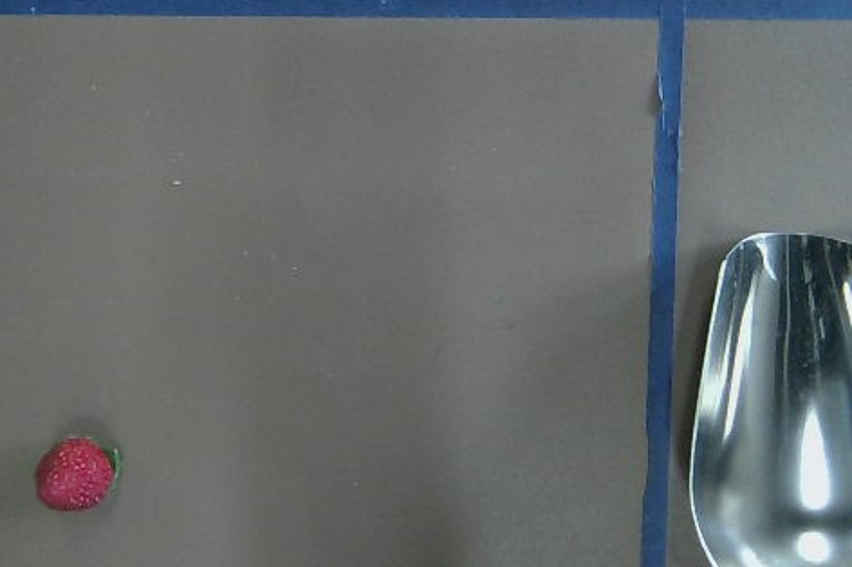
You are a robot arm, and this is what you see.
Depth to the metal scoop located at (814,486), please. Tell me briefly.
Estimated at 322 mm.

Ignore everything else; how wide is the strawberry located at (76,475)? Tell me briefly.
Around 35 mm across.

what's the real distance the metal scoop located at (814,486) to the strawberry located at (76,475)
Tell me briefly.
Roughly 298 mm.

